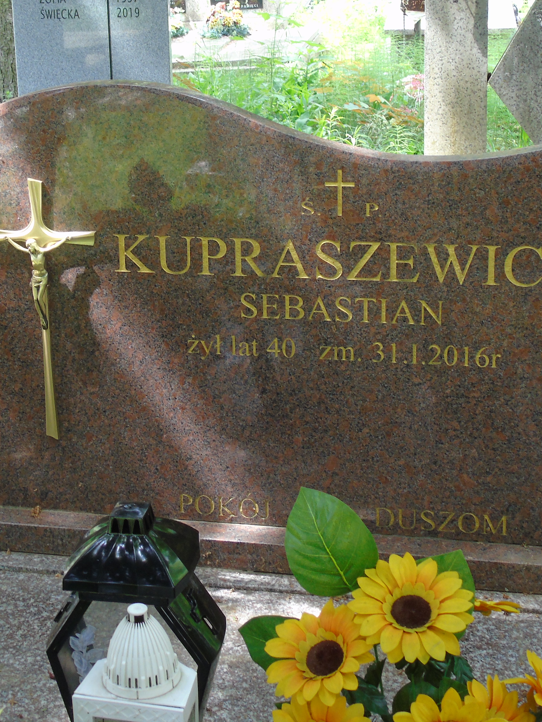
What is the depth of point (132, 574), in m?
1.400
